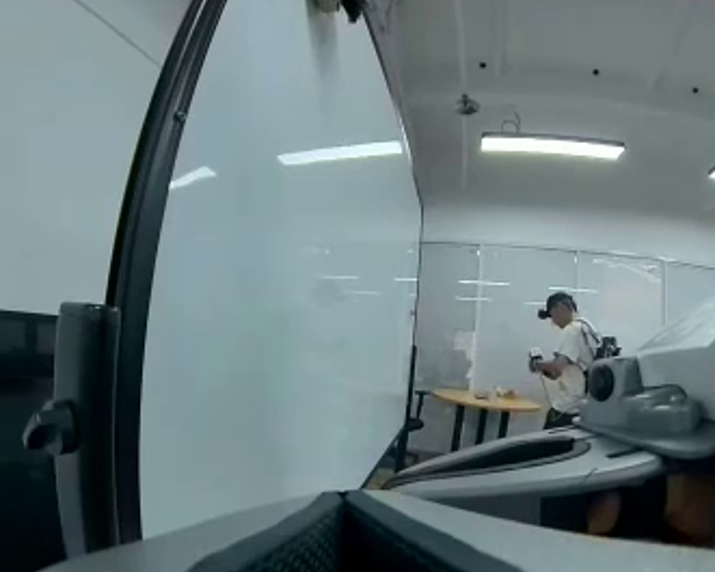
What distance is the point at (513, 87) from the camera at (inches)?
Around 114.7 inches.

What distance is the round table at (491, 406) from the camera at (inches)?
Around 108.2 inches.

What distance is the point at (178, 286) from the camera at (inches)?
Around 7.0 inches.

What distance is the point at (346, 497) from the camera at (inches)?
Around 3.5 inches.

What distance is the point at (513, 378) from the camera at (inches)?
Around 127.8 inches.

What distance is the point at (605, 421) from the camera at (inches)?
Around 4.8 inches.

